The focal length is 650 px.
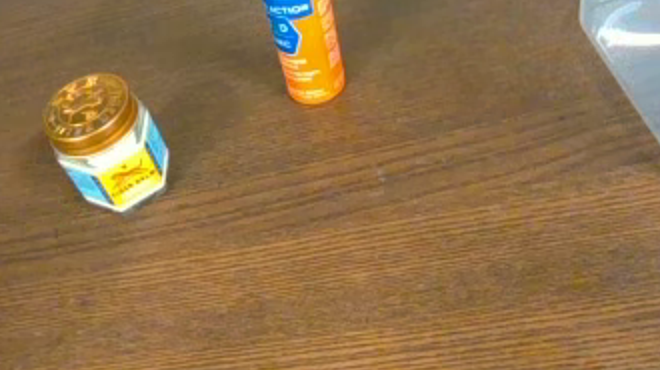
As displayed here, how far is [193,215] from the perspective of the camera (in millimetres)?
278

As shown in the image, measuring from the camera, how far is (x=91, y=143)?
0.828 feet

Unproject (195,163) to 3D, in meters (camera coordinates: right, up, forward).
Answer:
(-0.063, 0.010, 0.298)

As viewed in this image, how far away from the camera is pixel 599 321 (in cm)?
22.1

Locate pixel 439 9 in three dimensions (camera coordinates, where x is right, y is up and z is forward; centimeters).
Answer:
(5.3, 8.8, 33.8)

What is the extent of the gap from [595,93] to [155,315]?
202mm

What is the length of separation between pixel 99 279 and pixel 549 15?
238 mm

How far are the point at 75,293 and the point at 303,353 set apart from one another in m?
0.103

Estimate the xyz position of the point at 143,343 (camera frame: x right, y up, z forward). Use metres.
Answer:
(-0.072, -0.061, 0.241)

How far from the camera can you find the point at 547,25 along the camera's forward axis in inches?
12.46

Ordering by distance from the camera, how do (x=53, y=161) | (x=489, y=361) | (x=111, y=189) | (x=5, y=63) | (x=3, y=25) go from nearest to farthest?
(x=489, y=361)
(x=111, y=189)
(x=53, y=161)
(x=5, y=63)
(x=3, y=25)

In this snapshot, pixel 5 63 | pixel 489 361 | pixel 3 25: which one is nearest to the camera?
pixel 489 361

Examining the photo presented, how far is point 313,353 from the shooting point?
0.750 feet

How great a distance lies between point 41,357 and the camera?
24.3 cm

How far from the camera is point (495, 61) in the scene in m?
0.307

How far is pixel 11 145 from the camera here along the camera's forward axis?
330 mm

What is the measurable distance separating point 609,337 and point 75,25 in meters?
0.339

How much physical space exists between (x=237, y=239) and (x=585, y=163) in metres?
0.139

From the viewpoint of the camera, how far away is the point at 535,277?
0.235m

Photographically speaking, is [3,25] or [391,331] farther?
[3,25]

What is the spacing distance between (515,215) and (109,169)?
6.35 inches

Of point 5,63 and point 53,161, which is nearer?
point 53,161

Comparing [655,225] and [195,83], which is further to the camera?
[195,83]
